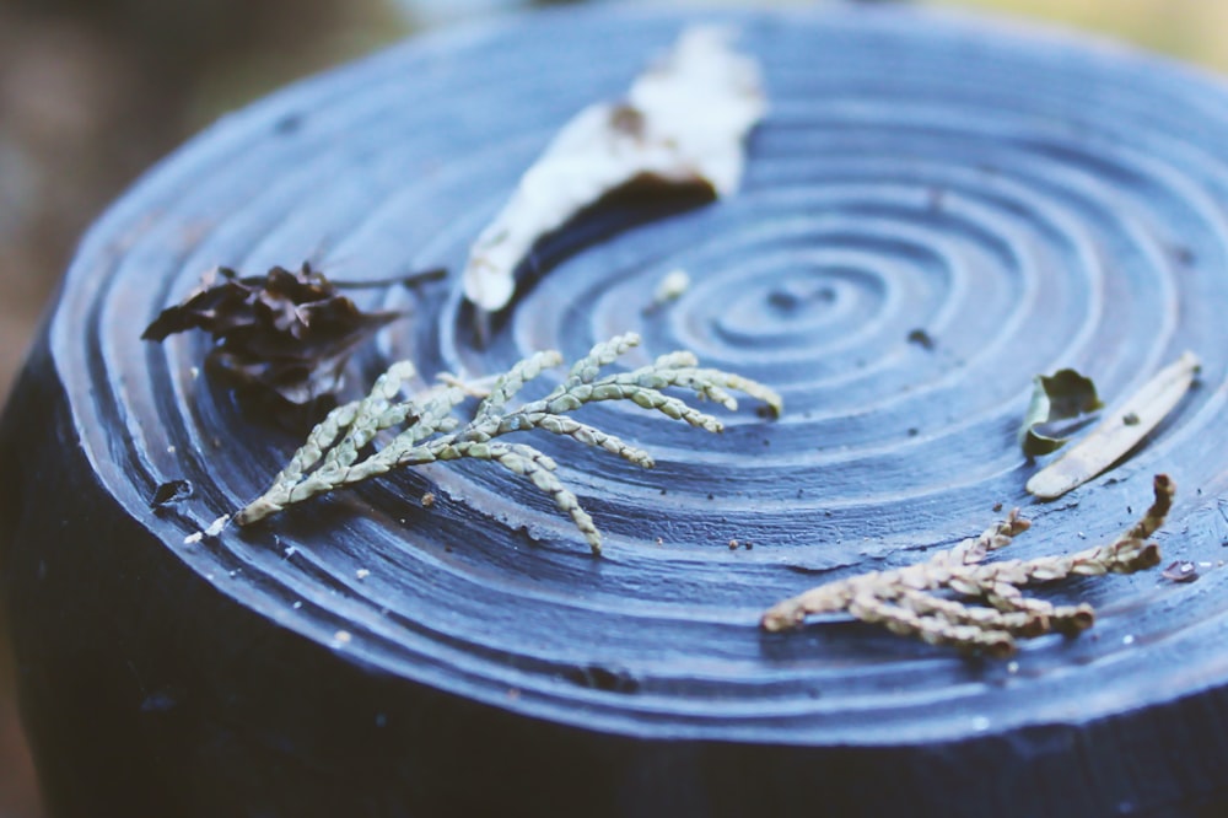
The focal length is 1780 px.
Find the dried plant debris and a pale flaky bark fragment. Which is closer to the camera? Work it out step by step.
Dried plant debris: pixel (500, 421), depth ~ 17.2 cm
Pale flaky bark fragment: pixel (629, 150), depth ~ 22.7 cm
Comparison: 17.2 < 22.7
Answer: dried plant debris
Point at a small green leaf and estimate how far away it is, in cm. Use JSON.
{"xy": [1057, 412], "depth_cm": 18.2}
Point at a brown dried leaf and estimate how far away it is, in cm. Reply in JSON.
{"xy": [274, 329], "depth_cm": 18.3}
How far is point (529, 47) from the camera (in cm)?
26.8
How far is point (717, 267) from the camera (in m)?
0.21
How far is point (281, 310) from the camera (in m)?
0.18
